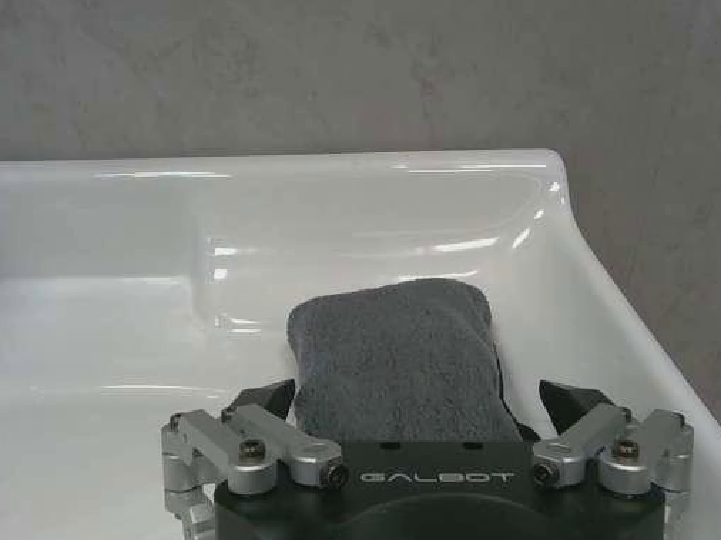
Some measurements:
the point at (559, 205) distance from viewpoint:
12 inches.
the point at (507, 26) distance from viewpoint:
12 inches.
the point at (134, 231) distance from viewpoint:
13 inches.
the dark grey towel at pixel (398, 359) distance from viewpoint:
9 inches.
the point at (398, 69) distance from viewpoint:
13 inches.
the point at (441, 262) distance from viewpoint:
13 inches.
